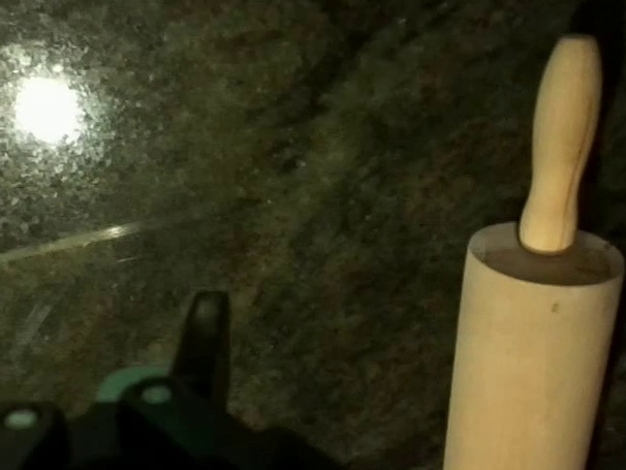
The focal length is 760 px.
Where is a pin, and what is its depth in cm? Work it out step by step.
Pixel: (534, 365)
Opposite edges: (467, 254), (625, 272)
Size in pixels = √((625 - 467)² + (272 - 254)²) = 159 px
Real size ≈ 6.2 cm
Depth = focal length × real size / size in pixels = 760 × 6.2 / 159 = 29.6 cm
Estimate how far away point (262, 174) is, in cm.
34.2
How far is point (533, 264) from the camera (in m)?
0.31
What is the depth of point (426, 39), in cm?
31.3
